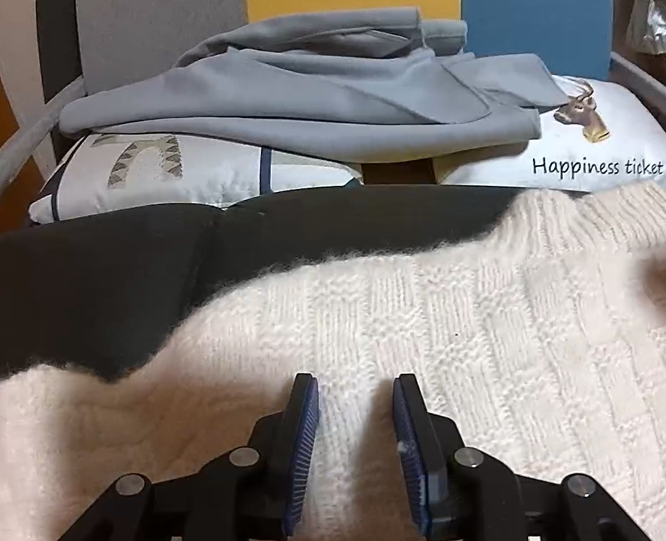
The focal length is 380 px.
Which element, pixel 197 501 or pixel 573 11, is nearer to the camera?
pixel 197 501

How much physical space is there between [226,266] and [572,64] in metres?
0.790

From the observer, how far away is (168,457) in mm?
111

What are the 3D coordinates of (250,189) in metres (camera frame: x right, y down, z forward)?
(-0.097, -0.095, 0.430)

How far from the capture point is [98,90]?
1.986 feet

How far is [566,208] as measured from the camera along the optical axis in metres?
0.166

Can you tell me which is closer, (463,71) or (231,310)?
(231,310)

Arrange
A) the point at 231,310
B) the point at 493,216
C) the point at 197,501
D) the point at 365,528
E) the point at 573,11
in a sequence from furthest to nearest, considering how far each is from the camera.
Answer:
the point at 573,11 → the point at 493,216 → the point at 231,310 → the point at 365,528 → the point at 197,501

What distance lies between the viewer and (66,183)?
1.414ft

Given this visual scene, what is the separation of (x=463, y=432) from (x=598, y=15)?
0.879m

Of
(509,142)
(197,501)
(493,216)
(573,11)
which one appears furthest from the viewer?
(573,11)

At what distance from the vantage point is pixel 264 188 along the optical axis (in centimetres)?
43.0

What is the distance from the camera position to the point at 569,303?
0.432ft

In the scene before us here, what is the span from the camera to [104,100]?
50.3 cm

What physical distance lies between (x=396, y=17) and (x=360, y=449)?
1.821ft

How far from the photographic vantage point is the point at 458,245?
15.5 cm

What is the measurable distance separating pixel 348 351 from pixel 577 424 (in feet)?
0.282

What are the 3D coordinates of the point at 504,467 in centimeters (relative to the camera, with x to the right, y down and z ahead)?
(3.8, 4.4, 6.9)

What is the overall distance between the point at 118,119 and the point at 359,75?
1.210 feet

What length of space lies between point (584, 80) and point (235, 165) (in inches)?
24.54

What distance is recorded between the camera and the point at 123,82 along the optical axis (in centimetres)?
60.0

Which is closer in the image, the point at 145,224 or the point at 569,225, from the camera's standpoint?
the point at 569,225

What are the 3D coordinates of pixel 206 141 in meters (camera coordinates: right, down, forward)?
(-0.163, -0.165, 0.446)
